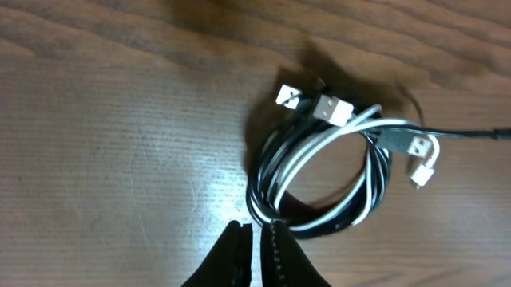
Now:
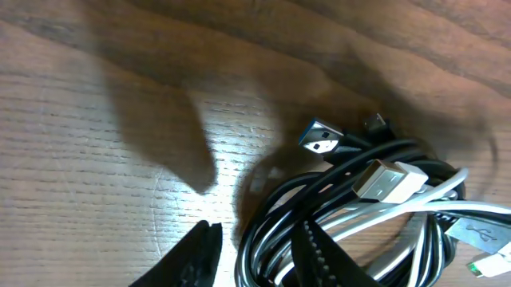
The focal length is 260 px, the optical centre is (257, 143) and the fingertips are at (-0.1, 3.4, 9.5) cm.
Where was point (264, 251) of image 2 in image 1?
[265, 177]
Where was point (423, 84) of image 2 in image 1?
[348, 59]
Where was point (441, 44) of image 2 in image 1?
[352, 33]
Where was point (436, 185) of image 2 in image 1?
[360, 112]
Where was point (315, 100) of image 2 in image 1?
[281, 74]
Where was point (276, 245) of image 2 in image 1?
[272, 172]
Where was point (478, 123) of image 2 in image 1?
[396, 84]
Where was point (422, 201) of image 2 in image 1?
[353, 124]
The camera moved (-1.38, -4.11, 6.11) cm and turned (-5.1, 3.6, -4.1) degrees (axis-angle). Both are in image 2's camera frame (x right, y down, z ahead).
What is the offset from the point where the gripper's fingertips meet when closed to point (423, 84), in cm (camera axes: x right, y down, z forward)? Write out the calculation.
In image 1: (348, 59)
Lens distortion: small
Without the rotation = (348, 59) rotated by (5.1, -3.6, 4.1) degrees = (339, 41)
Disparity in x = 339 − 423 = -84 px
Pixels from centre = 339 − 257 = 82 px
Depth = (focal length × move right − pixels from centre × move ahead) ÷ disparity = (260 × (-1.38) − 82 × 6.11) ÷ (-84) = (-358.8 − 501.02) ÷ (-84) = -859.82 ÷ (-84) = 10.2 cm
Right of the camera = (x − centre x) × depth ÷ focal length = (423 − 257) × 10.2 ÷ 260 = 6.5 cm
Down from the camera = (y − centre y) × depth ÷ focal length = (84 − 143) × 10.2 ÷ 260 = -2.3 cm
From the fingertips = (right, down, depth) − fingertips = (6.5, -2.3, 10.2) − (-0.1, 3.4, 9.5) = (6.6, -5.7, 0.7) cm
Between the fingers? no
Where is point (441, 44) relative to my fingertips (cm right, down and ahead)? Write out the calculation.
In image 1: (352, 33)
Lens distortion: small
Without the rotation = (352, 33) rotated by (5.1, -3.6, 4.1) degrees = (346, 14)
Disparity in x = 346 − 441 = -95 px
Pixels from centre = 346 − 257 = 89 px
Depth = (focal length × move right − pixels from centre × move ahead) ÷ disparity = (260 × (-1.38) − 89 × 6.11) ÷ (-95) = (-358.8 − 543.79) ÷ (-95) = -902.59 ÷ (-95) = 9.5 cm
Right of the camera = (x − centre x) × depth ÷ focal length = (441 − 257) × 9.5 ÷ 260 = 6.7 cm
Down from the camera = (y − centre y) × depth ÷ focal length = (44 − 143) × 9.5 ÷ 260 = -3.6 cm
From the fingertips = (right, down, depth) − fingertips = (6.7, -3.6, 9.5) − (-0.1, 3.4, 9.5) = (6.8, -7.0, 0.0) cm
Between the fingers? no
